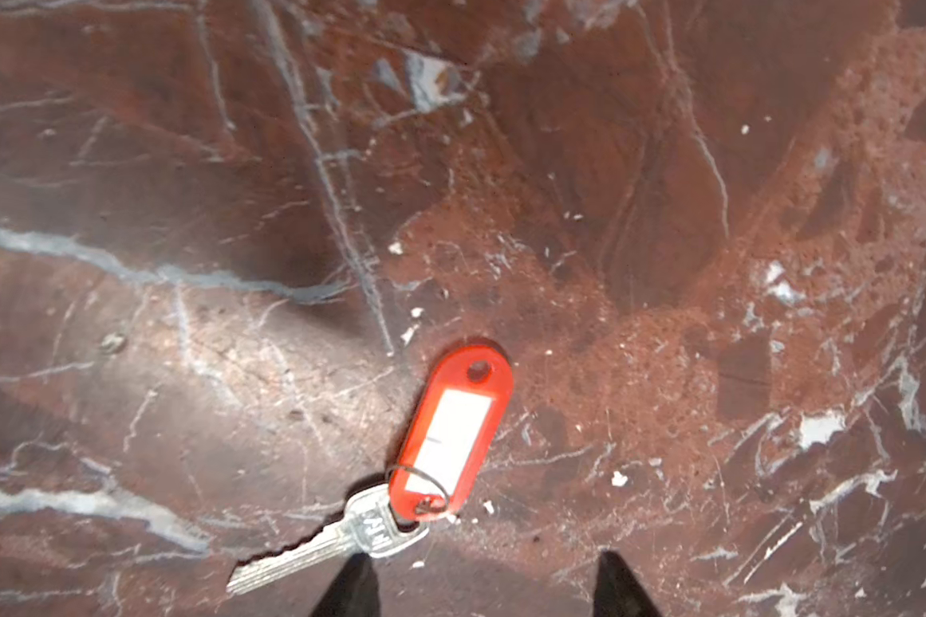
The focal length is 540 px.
Input: How long is the red-tagged key at column 467, row 394 in reality?
Output: 5.1 centimeters
Input: How far off is the red-tagged key at column 467, row 394 from whoever took this picture?
Output: 13.4 centimeters
Input: Depth of the thin silver key at column 367, row 530 from the viewer?
Output: 14.4 centimeters
